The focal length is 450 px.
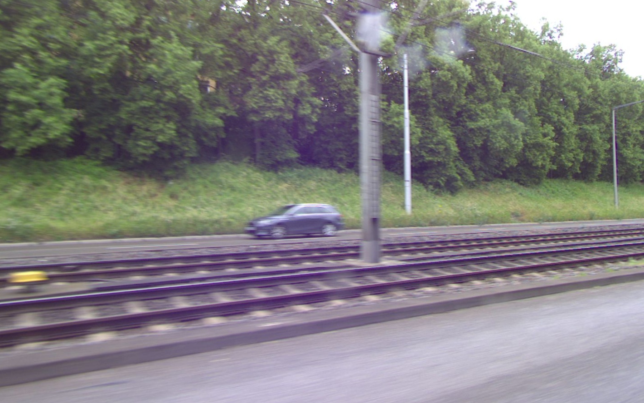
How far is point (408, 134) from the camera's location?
3028 centimetres

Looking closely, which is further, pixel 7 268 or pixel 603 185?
pixel 603 185

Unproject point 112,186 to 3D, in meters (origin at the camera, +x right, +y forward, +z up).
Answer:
(-9.65, 20.21, 0.64)

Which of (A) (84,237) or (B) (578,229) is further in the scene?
(B) (578,229)

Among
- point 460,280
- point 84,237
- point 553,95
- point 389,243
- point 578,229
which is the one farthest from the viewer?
point 553,95

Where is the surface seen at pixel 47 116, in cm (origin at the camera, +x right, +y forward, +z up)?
(-1111, 1756, 330)

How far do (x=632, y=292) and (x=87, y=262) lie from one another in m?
10.1

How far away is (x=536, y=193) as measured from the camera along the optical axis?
137ft

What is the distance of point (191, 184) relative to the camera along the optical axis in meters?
23.1

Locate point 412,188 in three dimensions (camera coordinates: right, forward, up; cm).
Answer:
(652, 3261, 95)

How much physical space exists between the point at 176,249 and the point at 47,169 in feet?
40.3

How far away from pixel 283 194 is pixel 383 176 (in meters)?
10.0

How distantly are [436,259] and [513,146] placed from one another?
1175 inches

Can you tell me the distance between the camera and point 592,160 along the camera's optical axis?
5102cm

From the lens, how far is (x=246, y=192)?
24116 mm

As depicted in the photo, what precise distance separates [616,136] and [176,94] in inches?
2137

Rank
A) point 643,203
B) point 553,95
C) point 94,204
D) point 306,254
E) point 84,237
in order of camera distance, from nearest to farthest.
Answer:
point 306,254 < point 84,237 < point 94,204 < point 553,95 < point 643,203

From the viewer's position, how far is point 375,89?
35.2 ft

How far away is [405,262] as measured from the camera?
9915mm

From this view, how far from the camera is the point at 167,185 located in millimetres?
21680

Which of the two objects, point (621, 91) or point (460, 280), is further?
point (621, 91)

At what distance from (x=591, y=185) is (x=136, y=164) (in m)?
48.7

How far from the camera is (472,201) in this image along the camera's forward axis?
33789mm
